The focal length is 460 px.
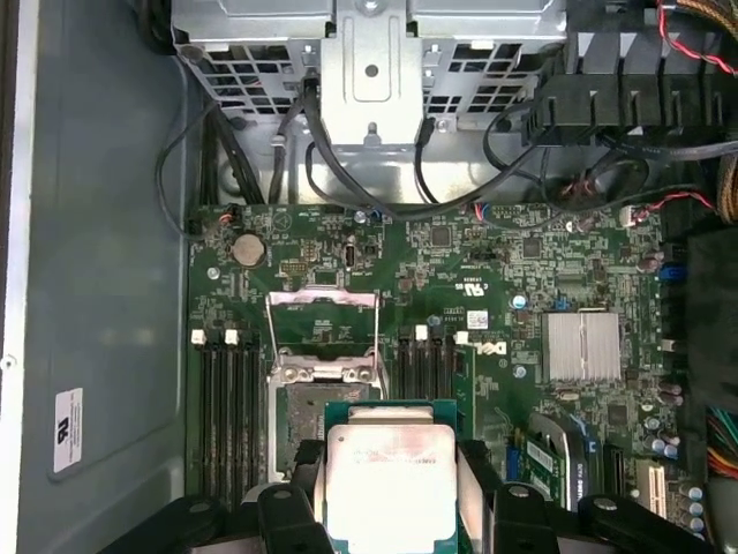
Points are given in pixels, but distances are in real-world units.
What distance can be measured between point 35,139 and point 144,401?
0.144 m

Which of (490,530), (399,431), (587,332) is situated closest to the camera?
(490,530)

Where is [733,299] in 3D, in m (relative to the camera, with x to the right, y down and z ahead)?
(0.189, 0.009, 0.232)

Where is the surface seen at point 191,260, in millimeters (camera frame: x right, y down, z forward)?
(-112, -14, 295)

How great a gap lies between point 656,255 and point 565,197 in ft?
0.216

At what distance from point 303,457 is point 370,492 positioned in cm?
2.8

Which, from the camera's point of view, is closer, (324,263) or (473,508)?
(473,508)

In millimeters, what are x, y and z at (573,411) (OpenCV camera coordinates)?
(130, 81, 286)

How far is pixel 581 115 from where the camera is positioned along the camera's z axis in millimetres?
221

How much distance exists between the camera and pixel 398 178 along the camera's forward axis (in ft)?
1.016

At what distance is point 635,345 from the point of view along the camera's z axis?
288mm

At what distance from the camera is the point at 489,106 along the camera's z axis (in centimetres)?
29.5

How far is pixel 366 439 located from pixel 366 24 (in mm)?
188

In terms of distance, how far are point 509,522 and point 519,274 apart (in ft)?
0.703

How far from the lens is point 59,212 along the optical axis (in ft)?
0.545

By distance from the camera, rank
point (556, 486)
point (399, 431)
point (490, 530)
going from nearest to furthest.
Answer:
point (490, 530) < point (399, 431) < point (556, 486)

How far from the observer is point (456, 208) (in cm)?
29.5

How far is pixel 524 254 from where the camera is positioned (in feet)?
0.959

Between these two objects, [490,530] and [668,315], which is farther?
[668,315]

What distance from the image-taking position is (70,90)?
0.576 ft

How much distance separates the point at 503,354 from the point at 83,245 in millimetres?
235

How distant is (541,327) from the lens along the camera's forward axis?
0.949ft
